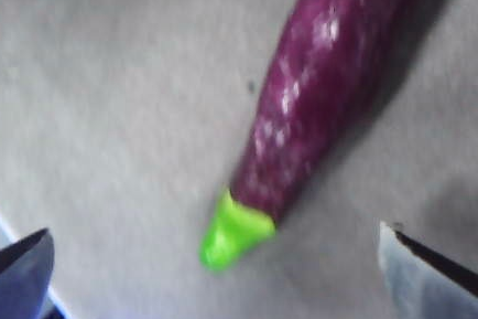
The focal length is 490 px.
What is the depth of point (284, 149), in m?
0.154
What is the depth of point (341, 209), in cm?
17.1
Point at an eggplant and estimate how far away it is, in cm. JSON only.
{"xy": [346, 36], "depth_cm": 14.6}
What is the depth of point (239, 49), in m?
0.183
